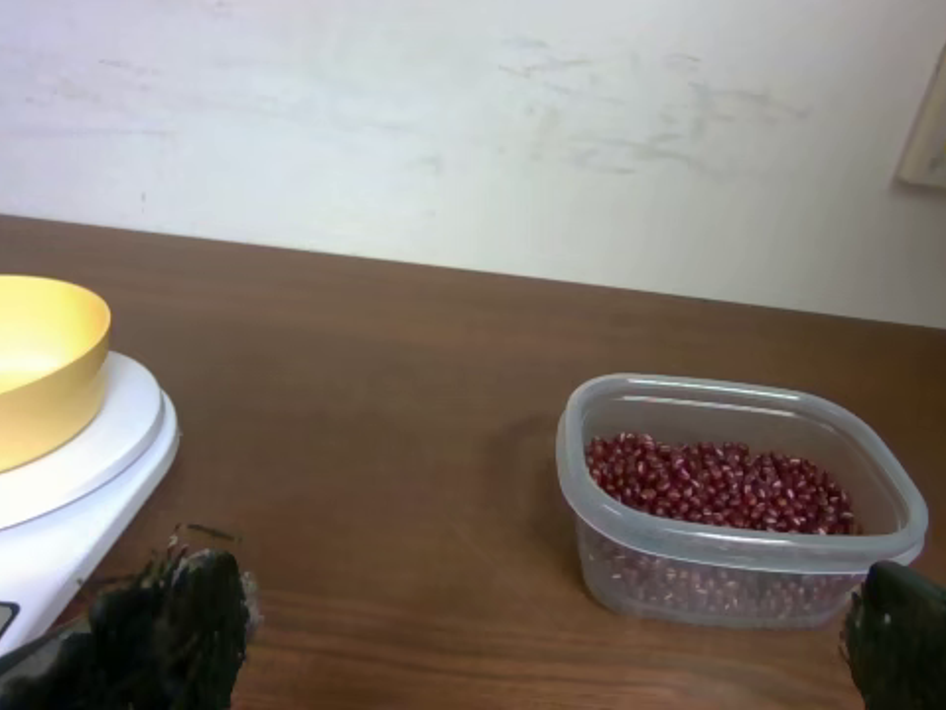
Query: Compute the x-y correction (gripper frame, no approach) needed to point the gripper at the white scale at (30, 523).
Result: left by 22 centimetres, down by 10 centimetres
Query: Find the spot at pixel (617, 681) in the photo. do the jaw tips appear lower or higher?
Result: higher
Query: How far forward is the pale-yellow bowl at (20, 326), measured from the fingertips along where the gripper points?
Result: approximately 23 centimetres
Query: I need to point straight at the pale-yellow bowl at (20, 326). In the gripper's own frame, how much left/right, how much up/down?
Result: left by 27 centimetres, down by 5 centimetres
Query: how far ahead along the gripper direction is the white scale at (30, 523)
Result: approximately 14 centimetres
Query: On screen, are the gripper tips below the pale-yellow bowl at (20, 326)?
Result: yes
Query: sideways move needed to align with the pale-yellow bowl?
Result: left by 27 centimetres
